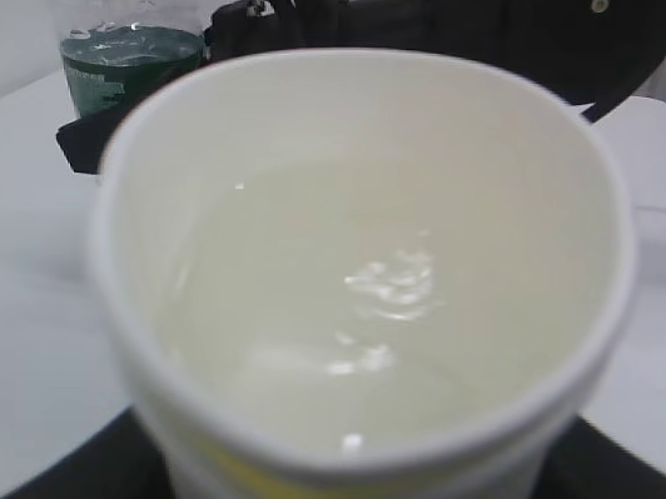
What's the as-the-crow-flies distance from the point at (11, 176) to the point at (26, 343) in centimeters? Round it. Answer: ~18 cm
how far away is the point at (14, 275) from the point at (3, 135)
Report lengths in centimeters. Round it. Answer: ~20 cm
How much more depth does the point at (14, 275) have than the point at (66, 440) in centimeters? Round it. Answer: ~9 cm
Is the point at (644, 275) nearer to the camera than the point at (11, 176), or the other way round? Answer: the point at (644, 275)
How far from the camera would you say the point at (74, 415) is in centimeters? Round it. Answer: ~25 cm
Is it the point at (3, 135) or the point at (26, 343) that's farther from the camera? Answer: the point at (3, 135)
